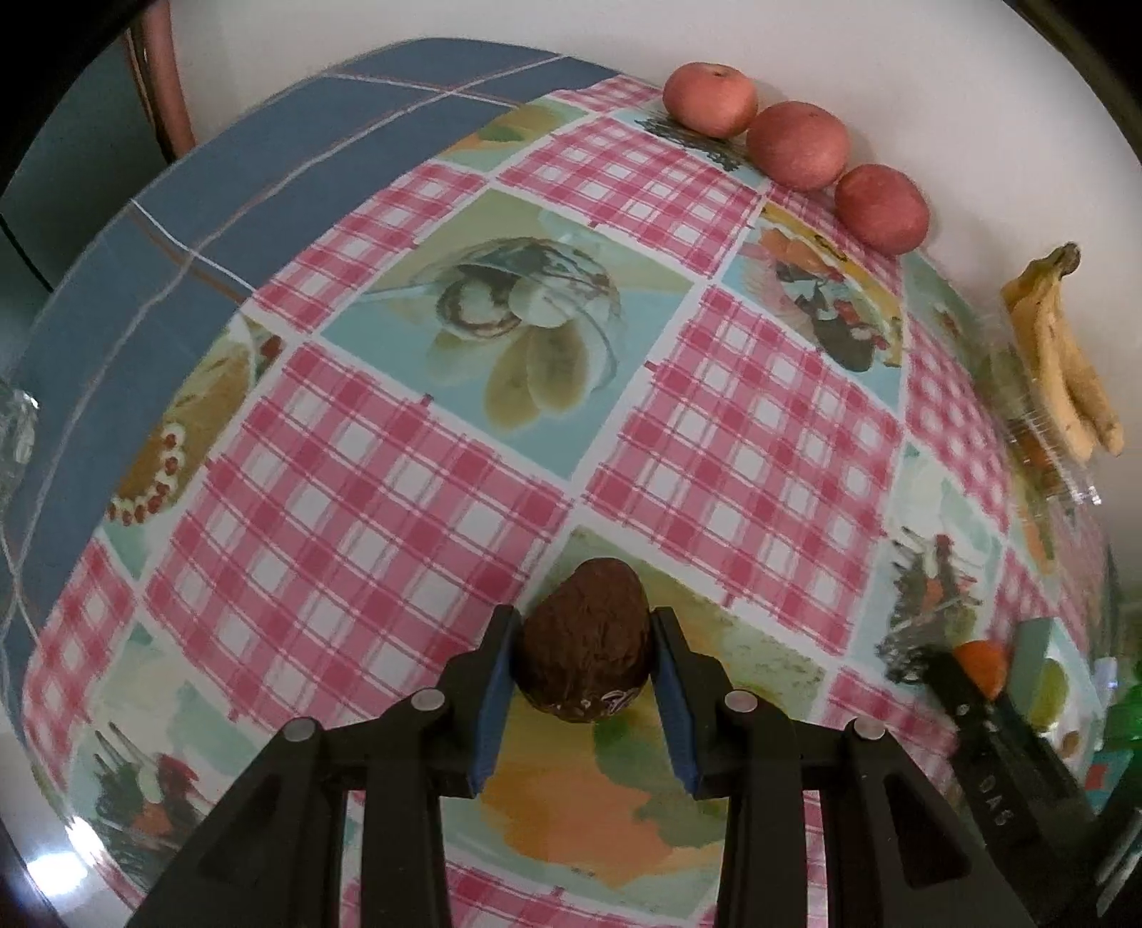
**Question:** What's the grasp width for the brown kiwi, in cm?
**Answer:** I'd estimate 4.0cm.

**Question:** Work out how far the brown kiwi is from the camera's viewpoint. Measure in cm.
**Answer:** It's roughly 9.4cm from the lens.

